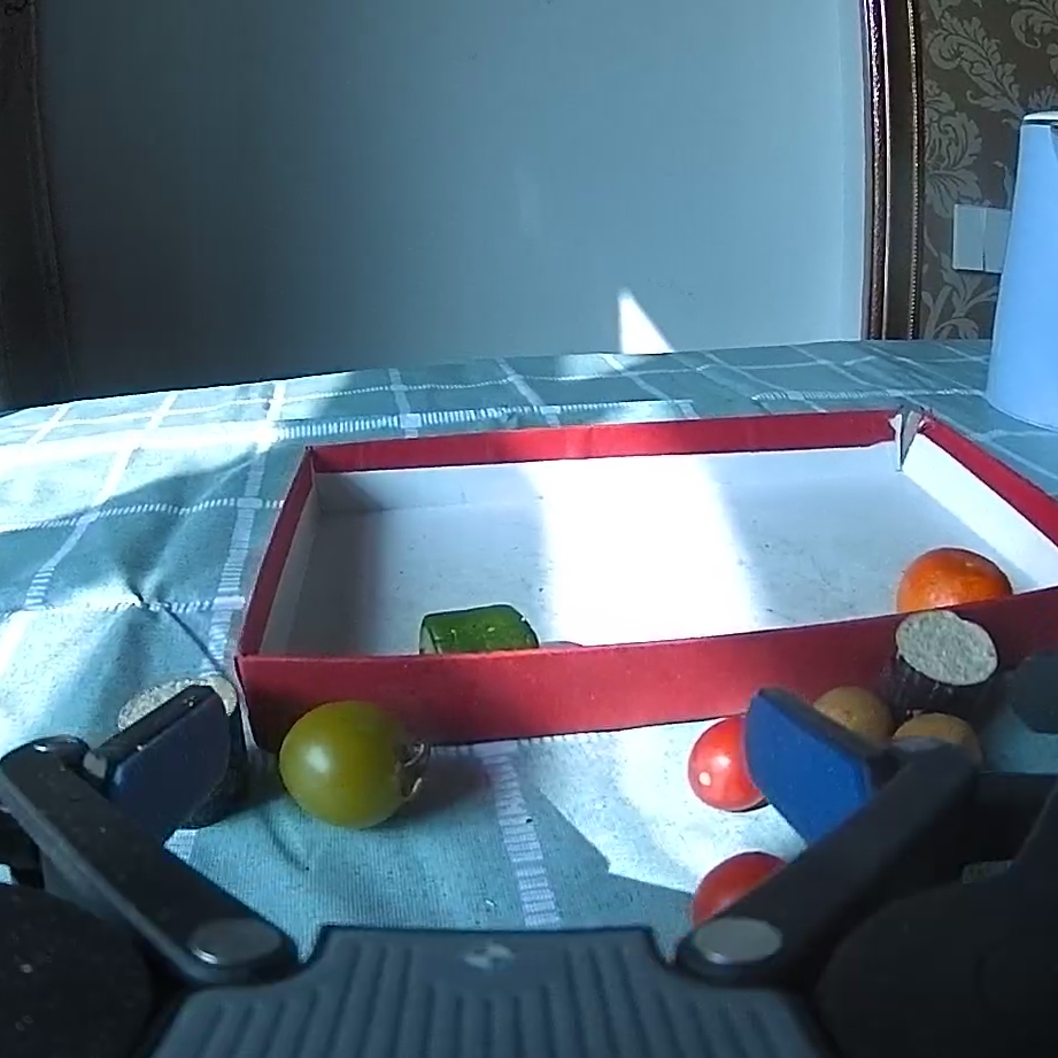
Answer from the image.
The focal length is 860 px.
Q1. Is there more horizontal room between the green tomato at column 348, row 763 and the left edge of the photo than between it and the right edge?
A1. no

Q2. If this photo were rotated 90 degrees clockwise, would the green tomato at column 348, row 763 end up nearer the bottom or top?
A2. top

